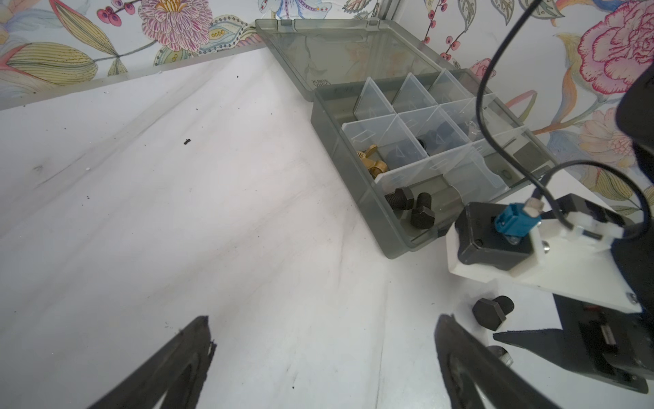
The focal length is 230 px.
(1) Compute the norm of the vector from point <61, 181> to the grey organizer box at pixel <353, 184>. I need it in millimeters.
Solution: 263 mm
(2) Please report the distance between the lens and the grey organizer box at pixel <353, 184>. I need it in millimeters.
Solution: 249 mm
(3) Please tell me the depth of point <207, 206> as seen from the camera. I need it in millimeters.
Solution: 218 mm
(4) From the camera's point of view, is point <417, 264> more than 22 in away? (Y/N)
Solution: N
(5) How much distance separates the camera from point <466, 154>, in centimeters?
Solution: 27.6 cm
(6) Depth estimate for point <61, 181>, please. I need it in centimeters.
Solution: 19.7 cm
